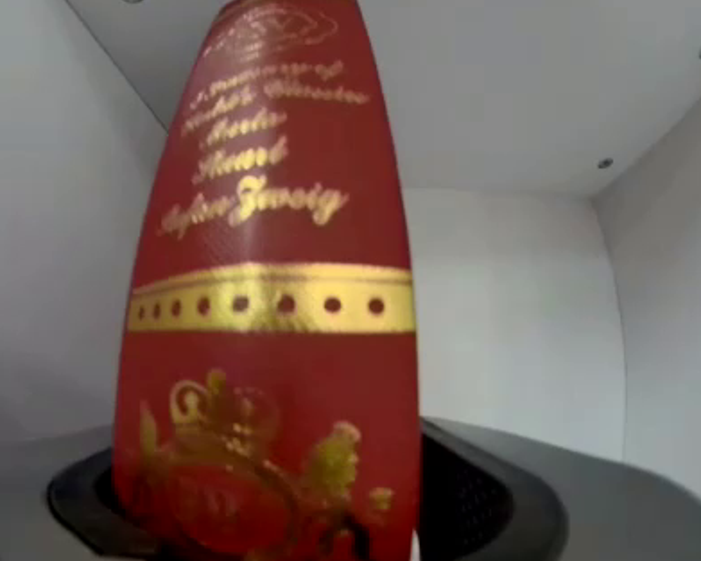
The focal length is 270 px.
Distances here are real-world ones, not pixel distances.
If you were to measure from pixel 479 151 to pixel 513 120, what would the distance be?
32 millimetres

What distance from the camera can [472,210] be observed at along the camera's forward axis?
0.213m

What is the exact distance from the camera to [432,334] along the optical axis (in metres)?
0.189

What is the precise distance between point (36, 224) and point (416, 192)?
9.22 inches

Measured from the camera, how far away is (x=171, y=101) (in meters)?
0.113

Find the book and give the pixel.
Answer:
[275, 303]

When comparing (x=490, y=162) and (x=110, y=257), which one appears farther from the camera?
(x=490, y=162)

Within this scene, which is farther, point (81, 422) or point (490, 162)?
point (490, 162)

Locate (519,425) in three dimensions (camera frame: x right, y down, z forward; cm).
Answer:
(12.4, 10.0, 17.2)

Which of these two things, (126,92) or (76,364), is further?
(126,92)

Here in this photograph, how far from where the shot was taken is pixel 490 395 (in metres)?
0.178

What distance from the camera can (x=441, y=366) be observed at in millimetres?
183

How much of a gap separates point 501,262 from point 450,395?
10.4 centimetres

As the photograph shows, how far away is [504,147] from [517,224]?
63 mm

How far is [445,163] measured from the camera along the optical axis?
0.626ft

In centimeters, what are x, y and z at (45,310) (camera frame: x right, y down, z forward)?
(-10.6, 1.1, 5.8)

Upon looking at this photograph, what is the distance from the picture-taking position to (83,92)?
68mm

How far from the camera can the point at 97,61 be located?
7.1 centimetres
